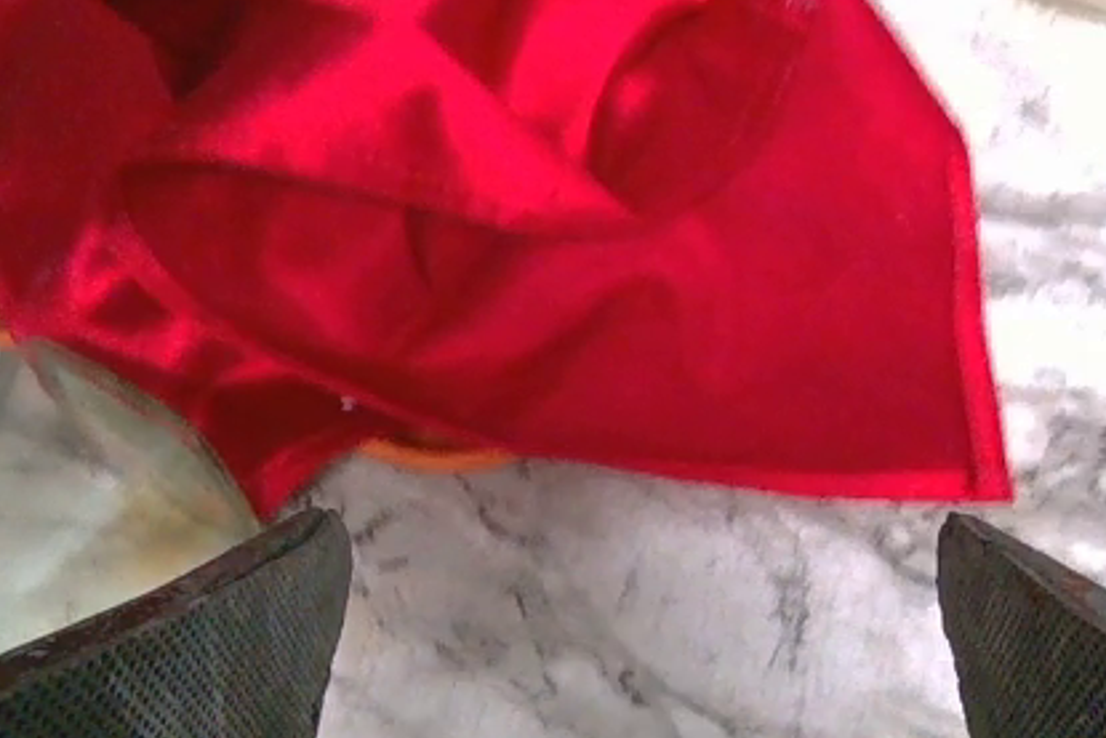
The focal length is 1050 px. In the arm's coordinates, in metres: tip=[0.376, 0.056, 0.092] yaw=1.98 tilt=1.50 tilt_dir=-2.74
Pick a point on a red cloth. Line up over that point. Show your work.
Red cloth: pixel (451, 99)
Where the gripper would land: (610, 735)
Gap right in the image: about -0.034 m
Gap up in the image: about 0.107 m
Image right, in the arm's axes = (cos(yaw), sin(yaw)) = (cos(1.98), sin(1.98)) = (-0.398, 0.917)
Image up, in the arm's axes = (-sin(yaw), cos(yaw)) = (-0.917, -0.398)
Move = gap right * image right + gap up * image up = -0.034 * (-0.398, 0.917) + 0.107 * (-0.917, -0.398) = (-0.085, -0.074) m
Target = tip + move = (0.376, 0.056) + (-0.085, -0.074) = (0.291, -0.018) m
Distance to move = sqrt((-0.085)^2 + (-0.074)^2) = 0.113 m
Already lined up (within 0.02 m)? 0.113 >= 0.02, so no
